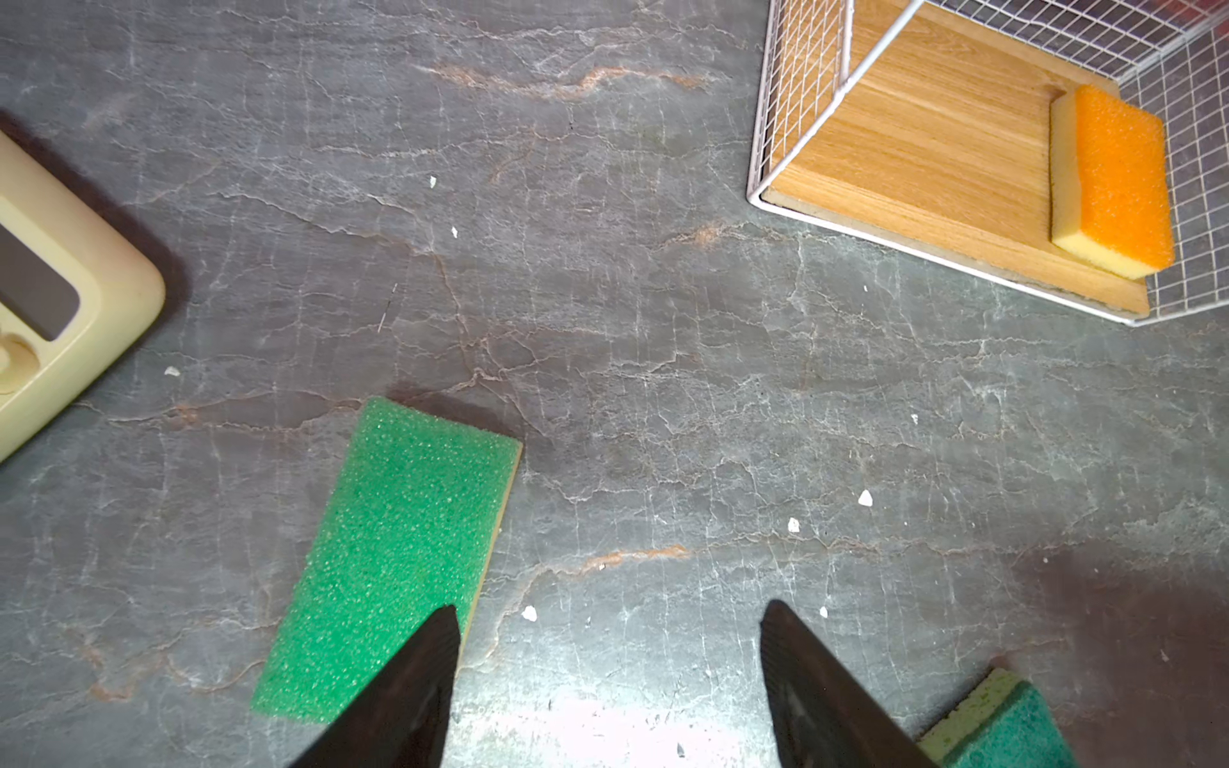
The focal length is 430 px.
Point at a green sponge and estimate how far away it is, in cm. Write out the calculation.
Pixel: (399, 558)
Edge pixels: (313, 547), (472, 608)
Apparent size = sqrt((472 - 313)^2 + (608 - 547)^2) = 170 px
Real size: about 6.7 cm
Distance from the camera = focal length * real size / apparent size = 430 * 6.7 / 170 = 16.9 cm
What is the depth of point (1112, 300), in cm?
29.4
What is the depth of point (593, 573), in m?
0.21
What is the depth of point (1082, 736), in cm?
24.4
